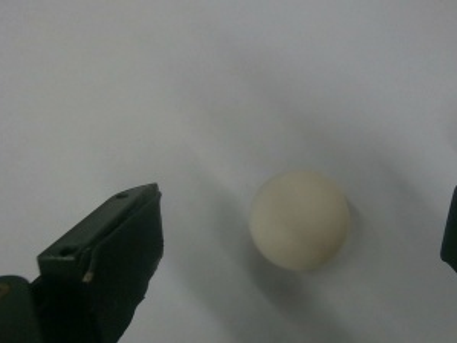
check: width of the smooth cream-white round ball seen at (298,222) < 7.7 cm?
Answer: Yep
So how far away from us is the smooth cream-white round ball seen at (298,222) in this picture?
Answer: Roughly 12.0 cm.
